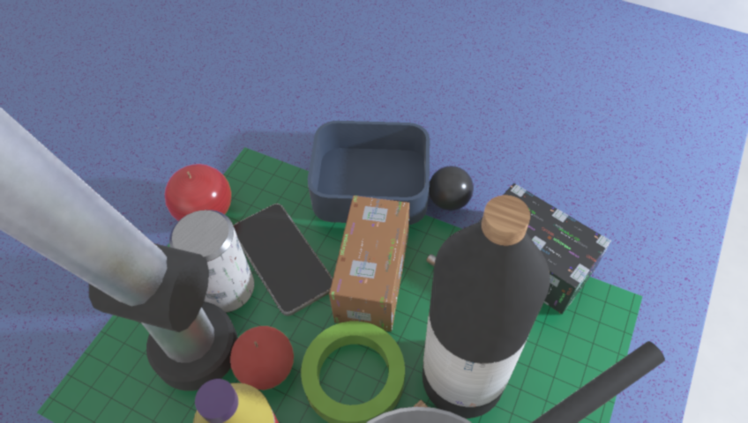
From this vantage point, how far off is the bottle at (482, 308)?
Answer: ~440 mm
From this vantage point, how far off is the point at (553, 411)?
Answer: ~536 mm
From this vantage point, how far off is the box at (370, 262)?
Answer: ~661 mm
